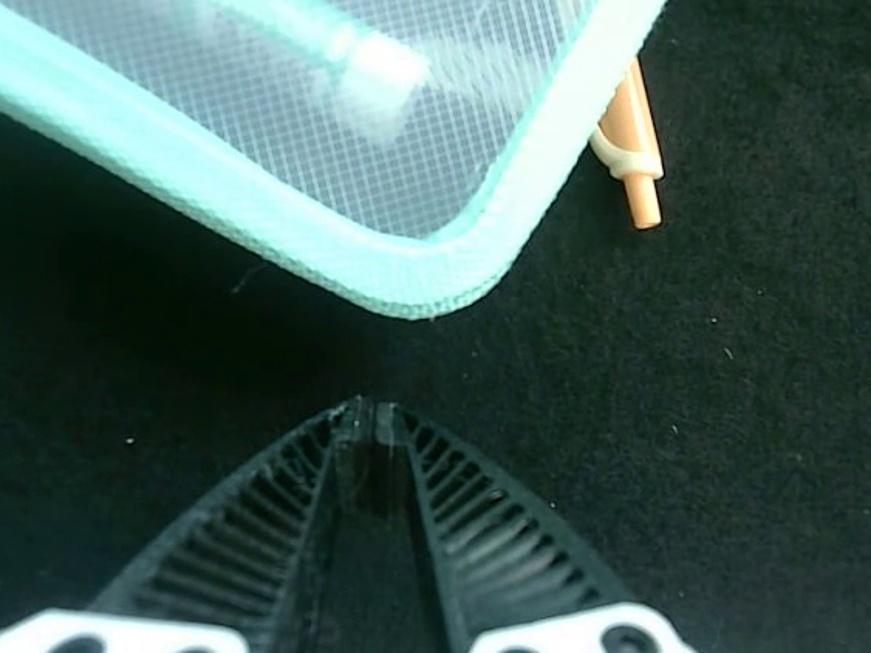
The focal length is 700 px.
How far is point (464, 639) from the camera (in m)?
0.08
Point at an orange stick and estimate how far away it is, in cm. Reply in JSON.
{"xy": [638, 160], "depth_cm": 16.1}
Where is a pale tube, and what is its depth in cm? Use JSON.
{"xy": [321, 42], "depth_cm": 16.3}
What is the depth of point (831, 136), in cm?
17.9
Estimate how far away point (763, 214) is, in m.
0.17
